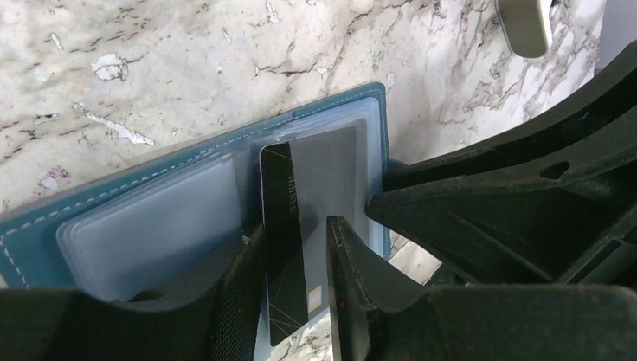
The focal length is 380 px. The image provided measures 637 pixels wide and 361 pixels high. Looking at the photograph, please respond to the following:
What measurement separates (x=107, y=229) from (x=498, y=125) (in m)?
0.29

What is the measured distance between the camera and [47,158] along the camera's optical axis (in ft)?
0.32

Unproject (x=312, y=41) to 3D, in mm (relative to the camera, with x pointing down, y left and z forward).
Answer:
(-55, 2, 149)

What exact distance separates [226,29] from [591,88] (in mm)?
143

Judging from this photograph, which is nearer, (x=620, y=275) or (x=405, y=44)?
(x=620, y=275)

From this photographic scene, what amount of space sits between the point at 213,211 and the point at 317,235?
5.0 centimetres

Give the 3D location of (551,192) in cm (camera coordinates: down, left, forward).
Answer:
(0.4, -8.5, 13.7)

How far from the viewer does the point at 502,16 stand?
25.3 centimetres

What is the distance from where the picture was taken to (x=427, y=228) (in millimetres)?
170

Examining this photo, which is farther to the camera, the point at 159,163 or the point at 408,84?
the point at 408,84

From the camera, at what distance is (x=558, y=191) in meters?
0.14

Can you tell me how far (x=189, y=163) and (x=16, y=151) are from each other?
1.79 inches

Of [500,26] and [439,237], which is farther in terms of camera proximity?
[500,26]

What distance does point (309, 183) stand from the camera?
15.4 cm

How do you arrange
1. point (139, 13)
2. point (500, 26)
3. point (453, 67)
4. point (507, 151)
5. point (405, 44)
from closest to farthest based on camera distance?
point (139, 13) < point (507, 151) < point (405, 44) < point (453, 67) < point (500, 26)

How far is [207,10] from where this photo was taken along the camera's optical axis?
11.6cm

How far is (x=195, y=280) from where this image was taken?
0.271 feet

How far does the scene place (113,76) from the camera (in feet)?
0.34

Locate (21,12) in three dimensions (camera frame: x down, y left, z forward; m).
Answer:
(-0.039, 0.070, 0.086)

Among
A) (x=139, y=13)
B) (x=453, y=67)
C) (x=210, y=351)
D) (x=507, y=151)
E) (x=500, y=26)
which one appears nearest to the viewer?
(x=210, y=351)

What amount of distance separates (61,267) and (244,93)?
0.254 ft

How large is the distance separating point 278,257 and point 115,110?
0.08 metres

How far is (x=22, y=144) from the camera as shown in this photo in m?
0.09
